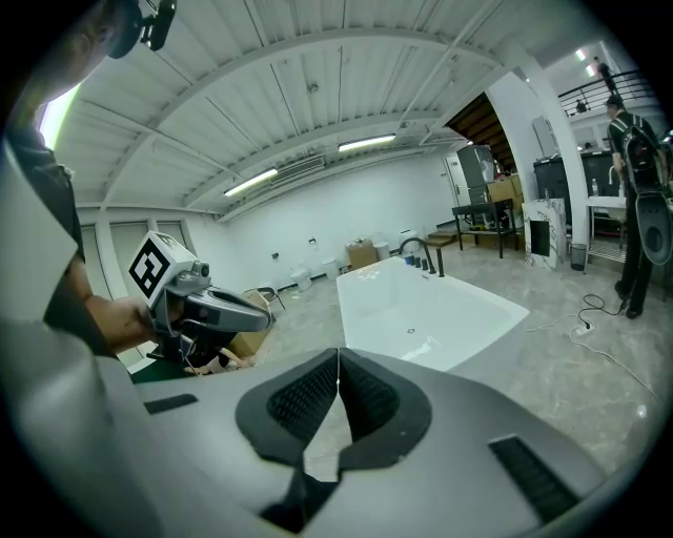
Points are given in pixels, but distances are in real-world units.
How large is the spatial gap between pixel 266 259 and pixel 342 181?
115.47 inches

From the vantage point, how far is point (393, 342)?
1.181 m

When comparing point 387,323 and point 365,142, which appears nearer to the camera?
point 387,323

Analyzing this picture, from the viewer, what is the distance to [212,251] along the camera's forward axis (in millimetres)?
3232

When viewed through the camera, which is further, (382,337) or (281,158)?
(281,158)

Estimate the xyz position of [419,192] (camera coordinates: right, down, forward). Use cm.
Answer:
(222.1, -220.0, 391.9)

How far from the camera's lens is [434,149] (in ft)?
11.862

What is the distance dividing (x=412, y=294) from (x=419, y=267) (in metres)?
0.260

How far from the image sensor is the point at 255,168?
268.2cm

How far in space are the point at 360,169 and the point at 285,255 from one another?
3.060 m

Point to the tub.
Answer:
(421, 299)

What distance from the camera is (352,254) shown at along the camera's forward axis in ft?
11.830

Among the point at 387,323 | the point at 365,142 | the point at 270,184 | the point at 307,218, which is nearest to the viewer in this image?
the point at 387,323

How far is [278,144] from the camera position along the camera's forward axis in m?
2.205

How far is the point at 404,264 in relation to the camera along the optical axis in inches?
56.71

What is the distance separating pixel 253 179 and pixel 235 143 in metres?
0.878

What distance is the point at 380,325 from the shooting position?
4.721 feet

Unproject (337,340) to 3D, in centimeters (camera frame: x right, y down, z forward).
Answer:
(-2.7, 77.1, 167.9)
